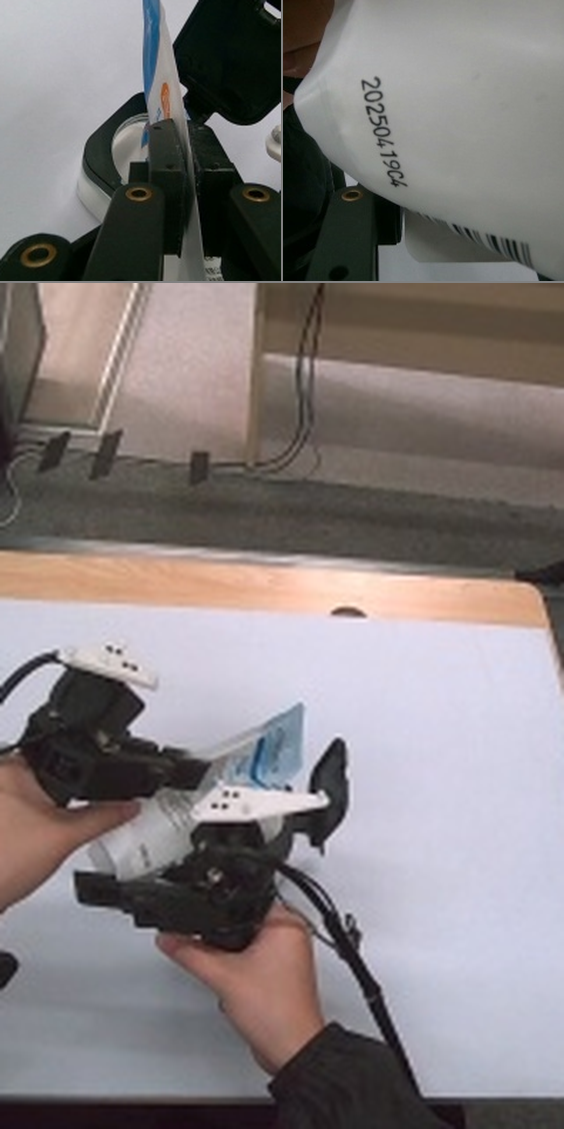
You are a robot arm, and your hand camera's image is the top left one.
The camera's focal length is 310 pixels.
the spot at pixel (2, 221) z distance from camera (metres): 0.23
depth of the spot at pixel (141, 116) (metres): 0.20
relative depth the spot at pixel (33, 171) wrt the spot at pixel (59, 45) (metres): -0.06
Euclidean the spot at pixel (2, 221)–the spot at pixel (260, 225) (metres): 0.21
